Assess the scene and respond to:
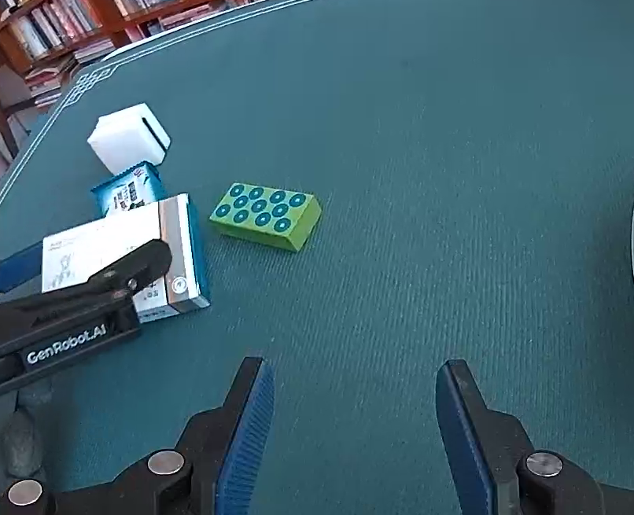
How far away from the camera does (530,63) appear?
0.28m

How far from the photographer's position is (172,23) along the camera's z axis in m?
1.43

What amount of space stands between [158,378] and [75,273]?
0.08 meters

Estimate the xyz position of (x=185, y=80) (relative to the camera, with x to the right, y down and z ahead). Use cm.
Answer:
(-13.3, -17.4, 44.5)

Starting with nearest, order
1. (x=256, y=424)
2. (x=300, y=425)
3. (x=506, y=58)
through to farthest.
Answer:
(x=256, y=424) → (x=300, y=425) → (x=506, y=58)

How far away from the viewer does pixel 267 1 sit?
49.6 centimetres

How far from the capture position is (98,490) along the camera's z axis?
77mm

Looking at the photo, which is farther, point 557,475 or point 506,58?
point 506,58

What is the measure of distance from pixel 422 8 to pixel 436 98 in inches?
5.39

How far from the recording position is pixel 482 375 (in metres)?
0.18

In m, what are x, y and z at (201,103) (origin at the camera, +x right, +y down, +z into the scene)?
(-0.102, -0.133, 0.399)

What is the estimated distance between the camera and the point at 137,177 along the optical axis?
324 millimetres

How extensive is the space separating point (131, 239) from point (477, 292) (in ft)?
0.59

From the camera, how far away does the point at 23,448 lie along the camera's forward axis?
18.6 centimetres

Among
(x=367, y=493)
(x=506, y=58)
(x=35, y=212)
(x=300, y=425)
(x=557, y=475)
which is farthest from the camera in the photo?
(x=35, y=212)

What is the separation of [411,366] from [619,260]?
0.336 ft

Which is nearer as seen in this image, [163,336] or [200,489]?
[200,489]

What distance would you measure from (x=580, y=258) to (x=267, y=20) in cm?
40.2

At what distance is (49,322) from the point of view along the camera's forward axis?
0.543 ft

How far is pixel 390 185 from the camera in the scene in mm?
259

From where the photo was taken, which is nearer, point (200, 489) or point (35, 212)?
point (200, 489)

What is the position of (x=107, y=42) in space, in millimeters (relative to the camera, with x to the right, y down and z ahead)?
(-800, -795, 1565)

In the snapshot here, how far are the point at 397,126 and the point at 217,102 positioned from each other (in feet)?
0.58
